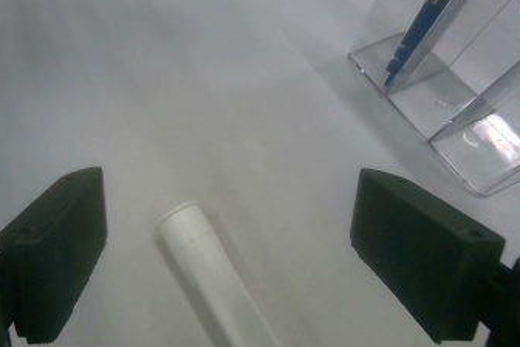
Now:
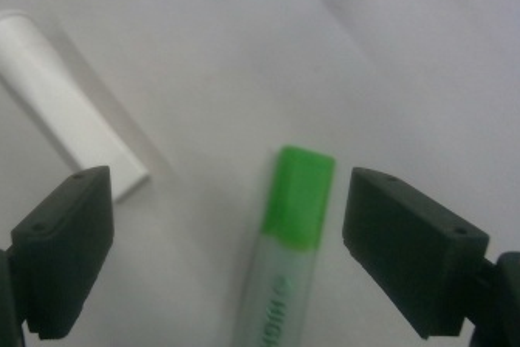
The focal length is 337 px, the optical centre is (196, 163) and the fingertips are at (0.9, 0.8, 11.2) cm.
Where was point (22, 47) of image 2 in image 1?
[195, 235]
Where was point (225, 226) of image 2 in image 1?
out of view
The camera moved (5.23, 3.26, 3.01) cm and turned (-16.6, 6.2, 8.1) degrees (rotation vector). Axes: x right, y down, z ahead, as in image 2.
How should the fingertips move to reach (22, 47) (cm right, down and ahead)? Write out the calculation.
Match in image 1: (195, 235)
Lens distortion: small
With the camera's turn undone = (195, 235) rotated by (16.6, -6.2, -8.1) degrees = (162, 139)
Shift in x = 162 - 22 = 140 px
Pixels from centre = 162 - 196 = -34 px
Depth = (focal length * move right - pixels from centre * move ahead) / shift = (337 * 5.23 - (-34) * 3.01) / 140 = (1762.51 - (-102.34)) / 140 = 1864.85 / 140 = 13.3 cm
Right of the camera = (x - centre x) * depth / focal length = (22 - 196) * 13.3 / 337 = -6.9 cm
Down from the camera = (y - centre y) * depth / focal length = (47 - 163) * 13.3 / 337 = -4.6 cm
From the fingertips = (right, down, depth) - fingertips = (-6.9, -4.6, 13.3) - (0.9, 0.8, 11.2) = (-7.8, -5.4, 2.1) cm
Would closing now pinch that exact spot? no
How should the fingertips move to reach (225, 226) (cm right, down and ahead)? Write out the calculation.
Match in image 1: out of view, so can't triangulate
Depth ~ 14.7 cm
Right of the camera = (x - centre x) * depth / focal length = (225 - 196) * 14.7 / 337 = 1.3 cm
Down from the camera = (y - centre y) * depth / focal length = (226 - 163) * 14.7 / 337 = 2.7 cm
From the fingertips = (right, down, depth) - fingertips = (1.3, 2.7, 14.7) - (0.9, 0.8, 11.2) = (0.4, 1.9, 3.5) cm
Would closing now pinch that exact spot? no
